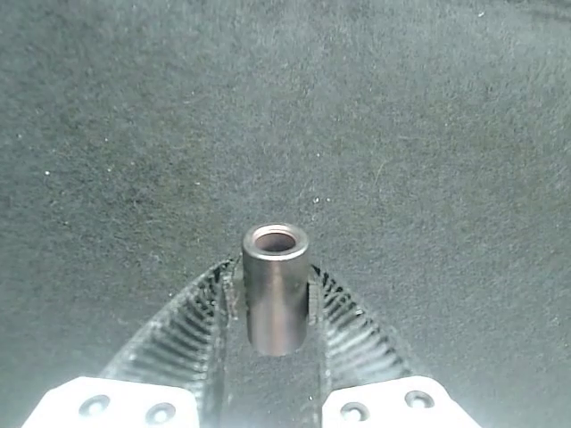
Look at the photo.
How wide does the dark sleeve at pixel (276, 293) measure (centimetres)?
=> Probably around 1.8 centimetres.
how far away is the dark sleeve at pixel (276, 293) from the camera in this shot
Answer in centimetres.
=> Estimated at 11.3 centimetres.
